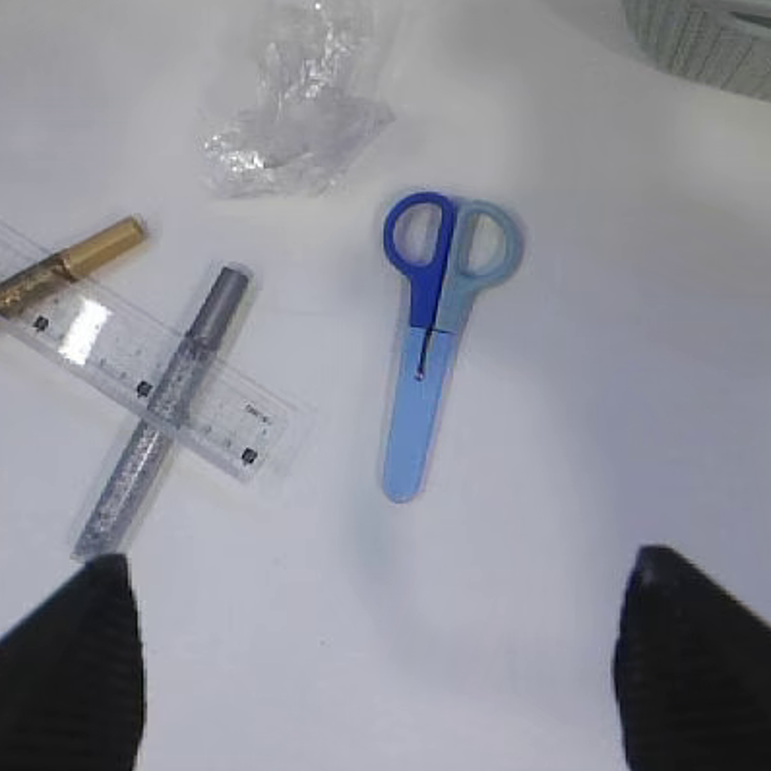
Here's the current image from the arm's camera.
Please check if the fingers are aligned to the blue scissors within 4.2 cm.
no
Would the blue scissors remain out ahead of the end effector after it moves 20 cm forward?
yes
